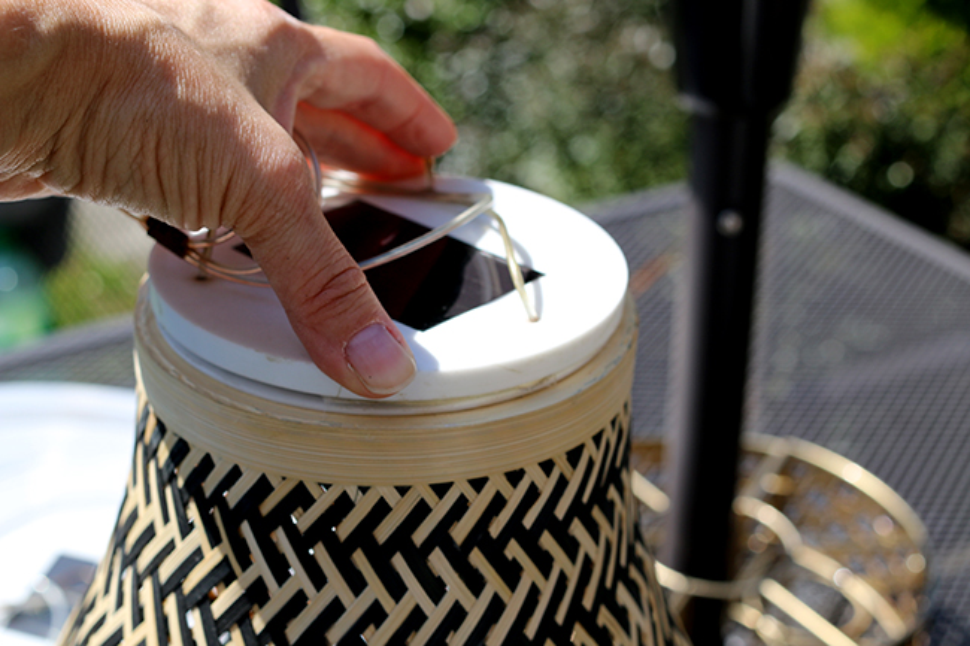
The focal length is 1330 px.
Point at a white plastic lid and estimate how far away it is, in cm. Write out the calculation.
Position in the image: (440, 348)
Edge pixels: (167, 334), (624, 285)
Apparent size = √((624 − 167)² + (334 − 285)²) = 460 px
Physical size ≈ 12.7 cm
Distance from the camera = focal length × physical size ÷ apparent size = 1330 × 12.7 ÷ 460 = 36.7 cm
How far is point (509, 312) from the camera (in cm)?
37.1
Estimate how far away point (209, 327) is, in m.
0.361
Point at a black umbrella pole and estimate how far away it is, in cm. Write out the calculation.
Position in the image: (715, 355)
Edge pixels: (693, 637), (728, 118)
Apparent size = √((728 − 693)² + (637 − 118)²) = 520 px
Physical size ≈ 24.8 cm
Distance from the camera = focal length × physical size ÷ apparent size = 1330 × 24.8 ÷ 520 = 63.4 cm
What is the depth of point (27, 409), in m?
0.663
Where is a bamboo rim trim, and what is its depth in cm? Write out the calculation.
Position in the image: (385, 436)
Edge pixels: (161, 418), (609, 422)
Apparent size = √((609 − 161)² + (422 − 418)²) = 448 px
Physical size ≈ 11.9 cm
Distance from the camera = focal length × physical size ÷ apparent size = 1330 × 11.9 ÷ 448 = 35.3 cm
